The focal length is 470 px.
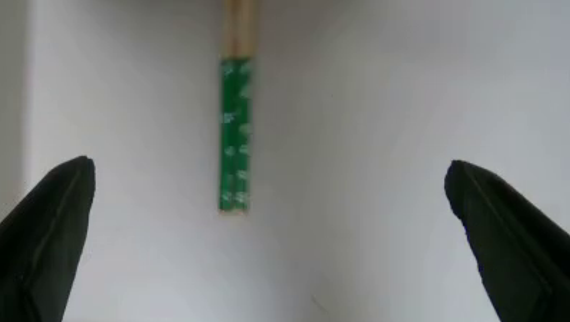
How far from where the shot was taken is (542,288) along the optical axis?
3.58 inches

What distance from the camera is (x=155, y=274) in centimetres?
23.2

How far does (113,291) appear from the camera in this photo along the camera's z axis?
0.776 ft

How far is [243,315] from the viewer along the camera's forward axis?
9.61 inches

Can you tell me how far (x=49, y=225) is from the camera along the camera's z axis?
0.088 metres

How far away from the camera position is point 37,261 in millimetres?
81

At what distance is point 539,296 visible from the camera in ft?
0.301

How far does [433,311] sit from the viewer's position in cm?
24.2

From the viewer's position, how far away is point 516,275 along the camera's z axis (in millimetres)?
99

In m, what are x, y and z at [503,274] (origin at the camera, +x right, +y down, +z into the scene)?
(0.046, 0.024, 0.103)
